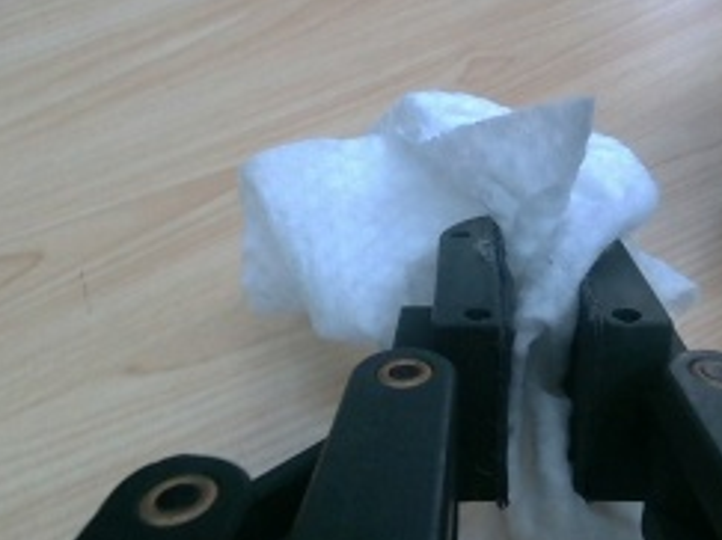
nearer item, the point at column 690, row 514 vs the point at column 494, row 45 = the point at column 690, row 514
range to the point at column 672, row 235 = 16.0 centimeters
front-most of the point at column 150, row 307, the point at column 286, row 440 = the point at column 286, row 440
